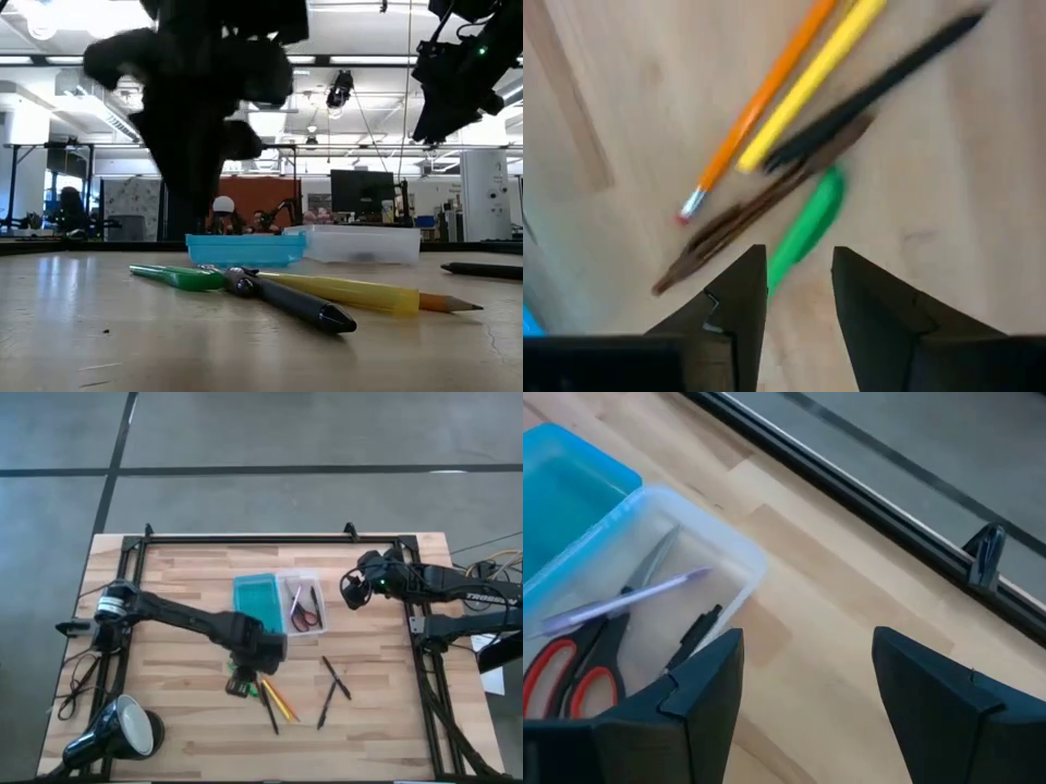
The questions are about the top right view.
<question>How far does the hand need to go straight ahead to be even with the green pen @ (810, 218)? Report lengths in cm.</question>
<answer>7.9 cm.</answer>
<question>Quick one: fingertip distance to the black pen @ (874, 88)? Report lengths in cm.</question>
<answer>12.7 cm.</answer>
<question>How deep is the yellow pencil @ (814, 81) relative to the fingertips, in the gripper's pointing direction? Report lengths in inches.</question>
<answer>3.8 in.</answer>
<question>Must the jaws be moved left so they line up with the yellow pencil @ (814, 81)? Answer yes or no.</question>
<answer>No.</answer>
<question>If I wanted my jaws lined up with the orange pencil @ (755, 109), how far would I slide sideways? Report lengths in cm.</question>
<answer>1.7 cm left.</answer>
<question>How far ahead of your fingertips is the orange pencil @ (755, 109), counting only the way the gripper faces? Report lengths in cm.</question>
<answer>8.8 cm.</answer>
